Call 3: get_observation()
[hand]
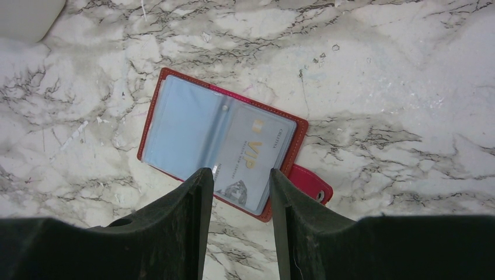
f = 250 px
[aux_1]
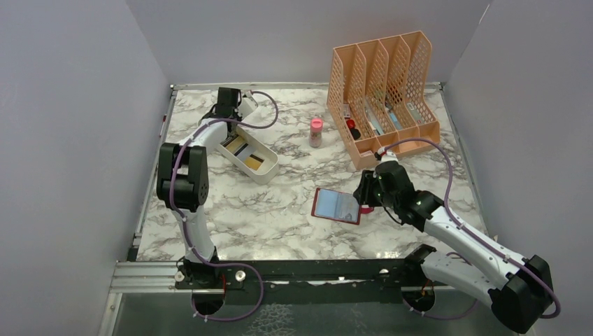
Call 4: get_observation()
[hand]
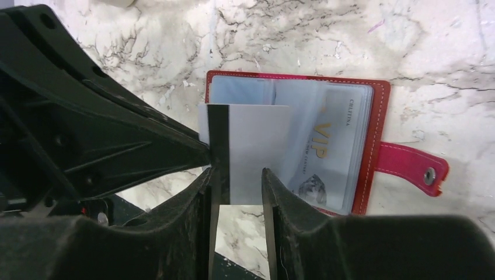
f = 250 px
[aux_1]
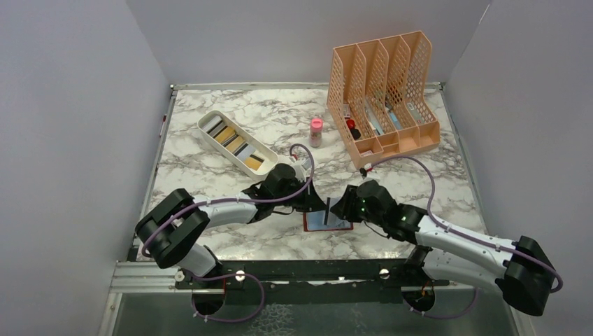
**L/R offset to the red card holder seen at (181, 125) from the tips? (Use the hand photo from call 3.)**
Left: 6.1 cm

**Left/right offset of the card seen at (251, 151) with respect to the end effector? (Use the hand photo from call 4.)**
Right: 0.7 cm

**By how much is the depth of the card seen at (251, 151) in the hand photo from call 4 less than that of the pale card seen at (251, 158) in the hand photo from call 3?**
7.8 cm

